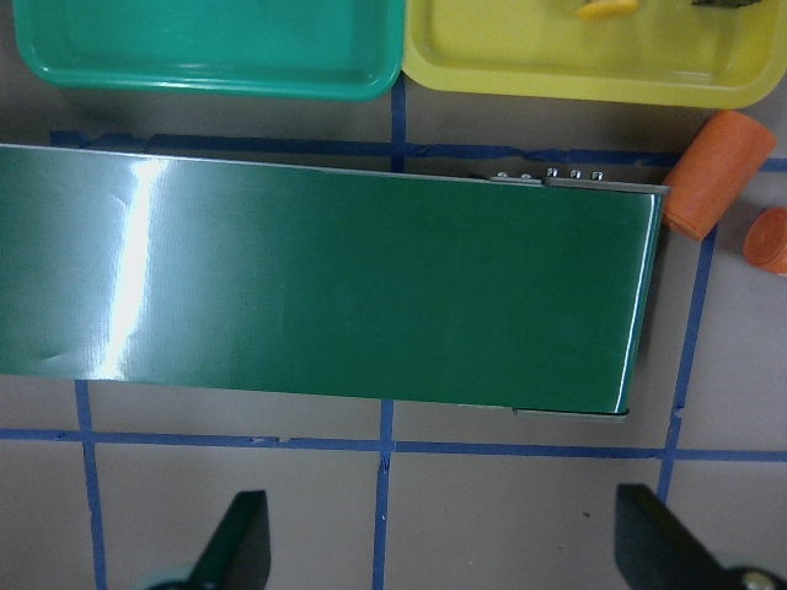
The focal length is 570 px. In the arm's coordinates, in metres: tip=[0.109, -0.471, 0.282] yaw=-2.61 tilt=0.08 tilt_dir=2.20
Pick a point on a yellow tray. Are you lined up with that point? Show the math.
Yellow tray: pixel (681, 54)
Where the gripper would land: (412, 320)
Gap right in the picture ≈ 0.192 m
Gap up in the picture ≈ 0.174 m
Picture right, in the arm's axes = (cos(yaw), sin(yaw)) = (cos(-2.61), sin(-2.61)) = (-0.862, -0.507)
Picture up, in the arm's axes = (-sin(yaw), cos(yaw)) = (0.507, -0.862)
Move = gap right * picture right + gap up * picture up = 0.192 * (-0.862, -0.507) + 0.174 * (0.507, -0.862) = (-0.077, -0.247) m
Goal = tip + move = (0.109, -0.471) + (-0.077, -0.247) = (0.032, -0.718) m
Length of the move = sqrt((-0.077)^2 + (-0.247)^2) = 0.259 m
Lined up (within 0.02 m)? 0.259 >= 0.02, so no
